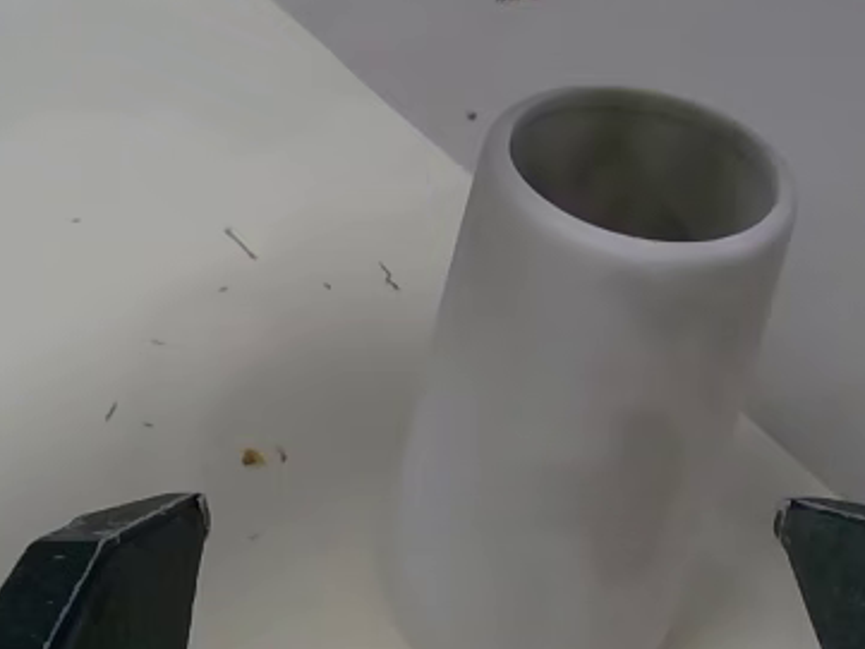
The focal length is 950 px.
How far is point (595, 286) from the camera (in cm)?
16.6
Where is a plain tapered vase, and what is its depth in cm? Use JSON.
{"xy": [609, 164], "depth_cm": 20.0}
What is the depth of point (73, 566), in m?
0.073
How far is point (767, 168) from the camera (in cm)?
18.0
